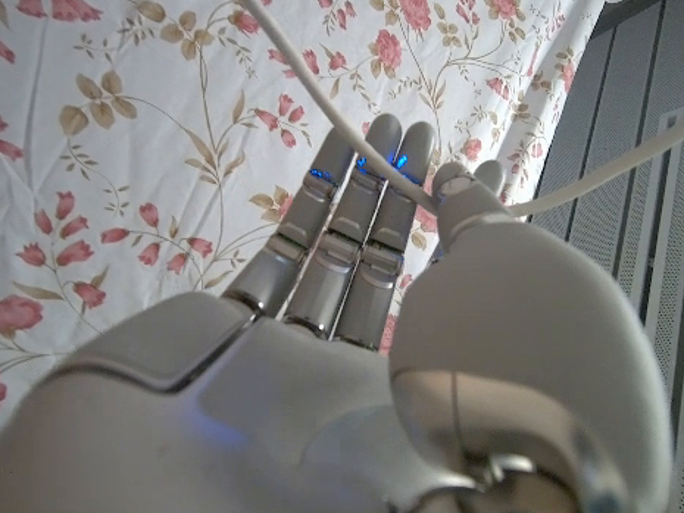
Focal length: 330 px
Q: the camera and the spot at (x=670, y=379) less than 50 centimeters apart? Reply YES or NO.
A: NO
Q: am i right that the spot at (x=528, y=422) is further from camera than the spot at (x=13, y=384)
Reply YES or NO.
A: NO
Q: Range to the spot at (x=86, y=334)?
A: Approximately 33.6 centimeters.
